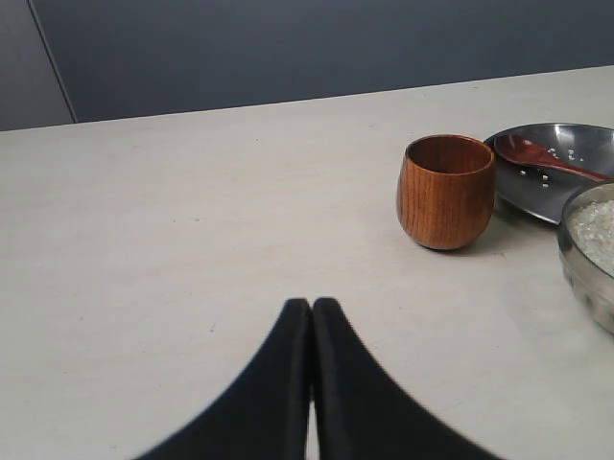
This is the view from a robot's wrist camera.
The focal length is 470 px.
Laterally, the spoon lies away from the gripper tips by 212 millimeters to the right.
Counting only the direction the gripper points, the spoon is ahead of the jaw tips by 372 millimeters.
